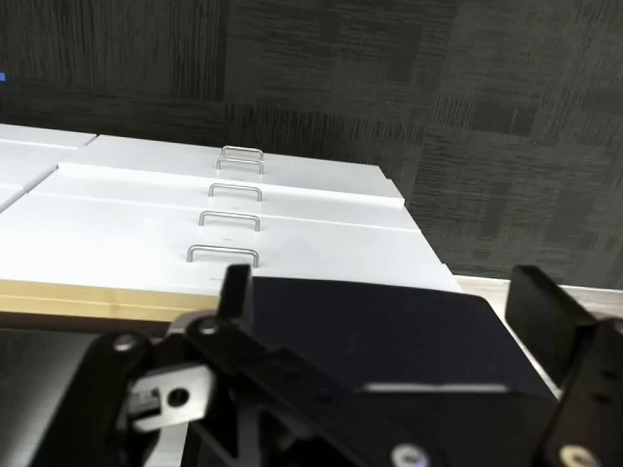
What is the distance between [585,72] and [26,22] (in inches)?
64.68

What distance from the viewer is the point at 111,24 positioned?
4.321 feet

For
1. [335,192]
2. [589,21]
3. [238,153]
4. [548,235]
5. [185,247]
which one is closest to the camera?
[185,247]

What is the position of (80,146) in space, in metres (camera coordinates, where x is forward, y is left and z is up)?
(1.182, 0.585, 0.221)

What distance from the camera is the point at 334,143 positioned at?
4.966 ft

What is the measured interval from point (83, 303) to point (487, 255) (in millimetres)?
1467

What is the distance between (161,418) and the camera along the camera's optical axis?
112 millimetres

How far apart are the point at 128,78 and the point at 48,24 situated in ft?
0.811

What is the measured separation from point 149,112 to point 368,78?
26.29 inches

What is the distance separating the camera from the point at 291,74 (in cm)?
141.2

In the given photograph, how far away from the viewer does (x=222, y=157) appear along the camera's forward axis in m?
1.208

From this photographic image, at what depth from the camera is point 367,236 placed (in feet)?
3.081

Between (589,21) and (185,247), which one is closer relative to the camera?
(185,247)

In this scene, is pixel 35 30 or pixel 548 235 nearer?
pixel 35 30

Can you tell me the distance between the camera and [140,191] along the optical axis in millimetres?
982

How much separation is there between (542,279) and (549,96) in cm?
157.7

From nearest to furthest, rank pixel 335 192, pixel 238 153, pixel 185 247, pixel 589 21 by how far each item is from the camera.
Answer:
pixel 185 247, pixel 335 192, pixel 238 153, pixel 589 21

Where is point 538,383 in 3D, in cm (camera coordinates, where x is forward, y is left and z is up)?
(47.4, -22.2, -14.6)

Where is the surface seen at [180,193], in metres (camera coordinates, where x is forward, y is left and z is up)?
(0.999, 0.279, 0.085)

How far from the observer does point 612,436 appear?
76mm

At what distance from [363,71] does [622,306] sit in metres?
1.406

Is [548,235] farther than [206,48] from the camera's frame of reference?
Yes

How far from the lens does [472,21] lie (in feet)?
4.561
